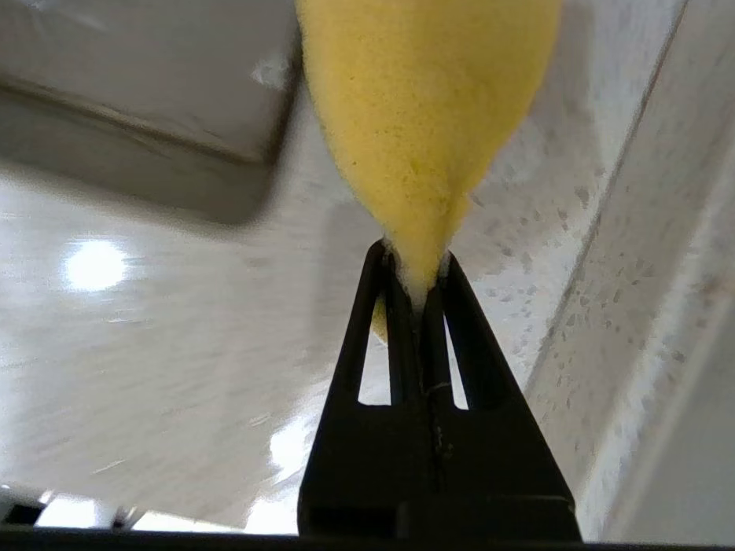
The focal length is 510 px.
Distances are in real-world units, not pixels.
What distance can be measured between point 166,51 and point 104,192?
0.164 feet

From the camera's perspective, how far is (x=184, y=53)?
0.164 m

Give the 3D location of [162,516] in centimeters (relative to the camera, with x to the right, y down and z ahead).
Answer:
(-7.5, 8.8, 18.3)

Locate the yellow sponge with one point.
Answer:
(426, 108)

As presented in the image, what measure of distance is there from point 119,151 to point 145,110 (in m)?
0.016

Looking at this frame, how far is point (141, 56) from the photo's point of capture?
16.3cm

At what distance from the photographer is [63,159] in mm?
159

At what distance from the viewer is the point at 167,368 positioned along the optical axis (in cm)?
17.3

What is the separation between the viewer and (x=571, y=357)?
0.166 meters

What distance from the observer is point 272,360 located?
179 mm

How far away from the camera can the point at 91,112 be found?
16.2cm

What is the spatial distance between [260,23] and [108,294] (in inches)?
4.01

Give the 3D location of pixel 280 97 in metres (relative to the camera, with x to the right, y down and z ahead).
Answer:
(-0.029, -0.060, 0.171)

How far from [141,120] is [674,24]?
172 mm

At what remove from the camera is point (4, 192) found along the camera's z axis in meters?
0.155
